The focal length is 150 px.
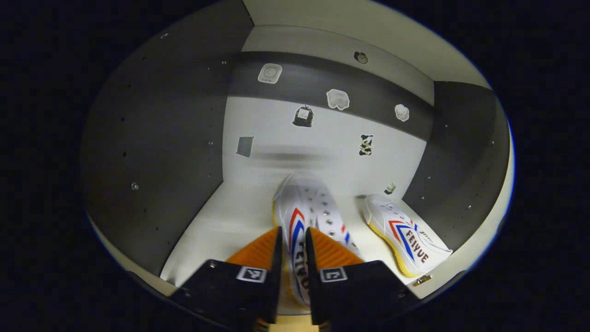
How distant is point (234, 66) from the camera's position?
0.621ft

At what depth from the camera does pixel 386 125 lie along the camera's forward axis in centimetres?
24.9

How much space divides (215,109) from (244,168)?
0.144 m

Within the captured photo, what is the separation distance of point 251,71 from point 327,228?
296 millimetres

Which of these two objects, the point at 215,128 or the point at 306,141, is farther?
the point at 306,141

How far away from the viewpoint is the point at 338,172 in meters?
0.298

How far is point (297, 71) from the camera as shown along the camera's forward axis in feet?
0.664

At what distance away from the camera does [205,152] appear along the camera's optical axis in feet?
0.665

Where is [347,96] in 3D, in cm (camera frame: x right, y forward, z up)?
(9.6, 22.5, 14.8)

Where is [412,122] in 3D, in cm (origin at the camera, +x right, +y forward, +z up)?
(27.4, 24.3, 12.1)

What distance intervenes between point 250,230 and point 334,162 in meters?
0.208

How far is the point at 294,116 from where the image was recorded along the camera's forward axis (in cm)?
24.3

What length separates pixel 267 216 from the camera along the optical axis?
0.767 ft

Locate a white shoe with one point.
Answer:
(303,211)

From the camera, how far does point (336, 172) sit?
29.8 cm

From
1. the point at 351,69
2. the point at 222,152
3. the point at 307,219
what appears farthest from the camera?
the point at 222,152

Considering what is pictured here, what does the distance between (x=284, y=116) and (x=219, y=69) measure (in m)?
0.147

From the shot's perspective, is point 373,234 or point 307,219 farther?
point 373,234
